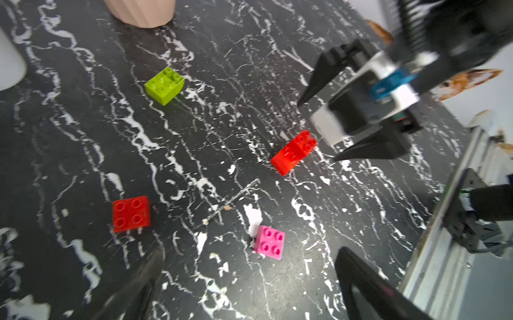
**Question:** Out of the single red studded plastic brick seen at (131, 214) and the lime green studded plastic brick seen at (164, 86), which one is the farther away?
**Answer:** I'd go with the lime green studded plastic brick.

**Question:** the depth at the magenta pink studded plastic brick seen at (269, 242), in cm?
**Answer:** Around 23.1 cm.

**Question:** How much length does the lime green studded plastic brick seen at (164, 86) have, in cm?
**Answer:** I'd guess 5.2 cm.

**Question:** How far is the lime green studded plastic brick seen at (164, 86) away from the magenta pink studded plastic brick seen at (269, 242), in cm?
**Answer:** It's about 25.3 cm.

